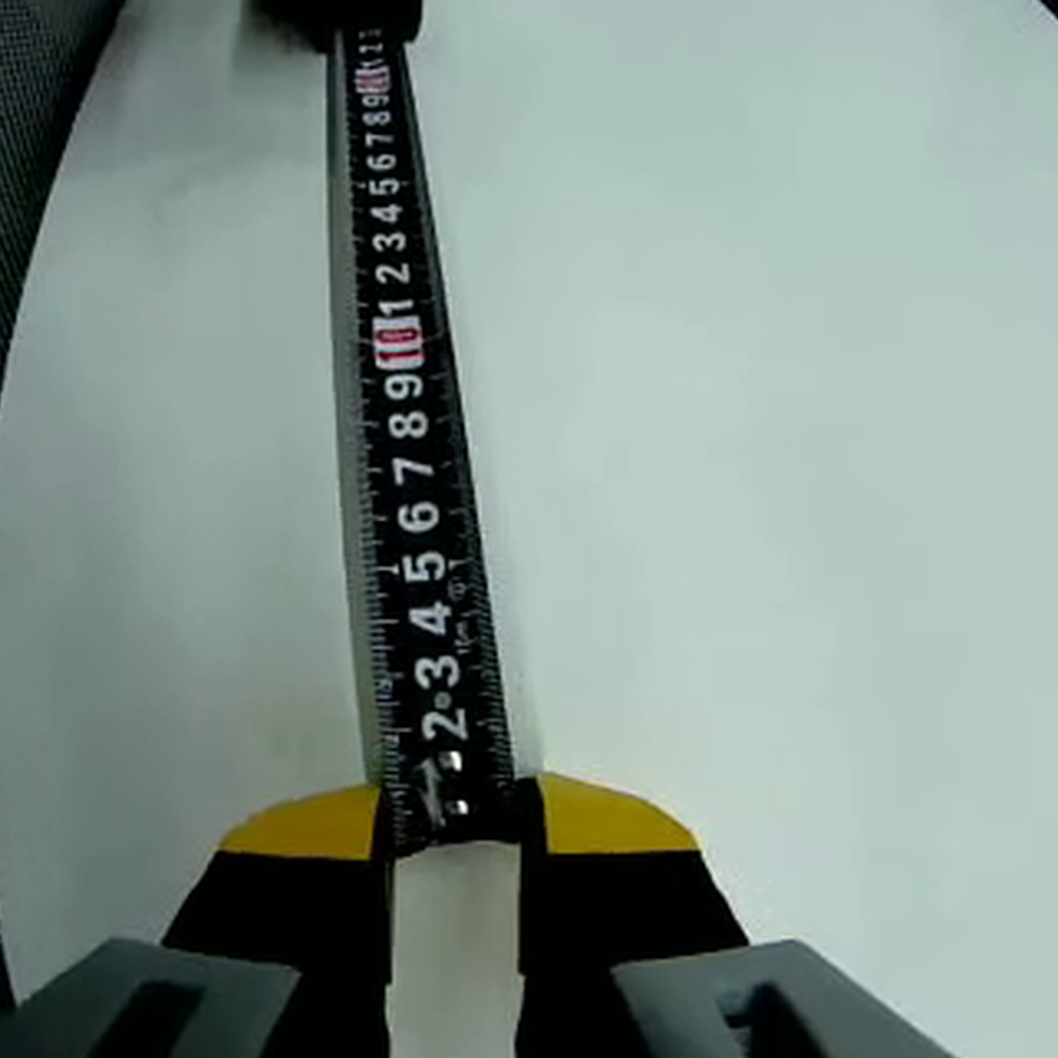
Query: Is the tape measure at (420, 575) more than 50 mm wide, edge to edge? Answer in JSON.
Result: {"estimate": false}
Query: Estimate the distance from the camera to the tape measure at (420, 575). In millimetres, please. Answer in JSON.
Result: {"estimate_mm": 122}
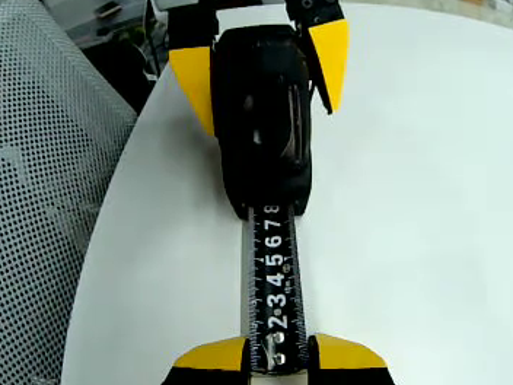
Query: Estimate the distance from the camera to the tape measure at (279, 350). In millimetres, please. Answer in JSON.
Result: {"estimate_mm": 110}
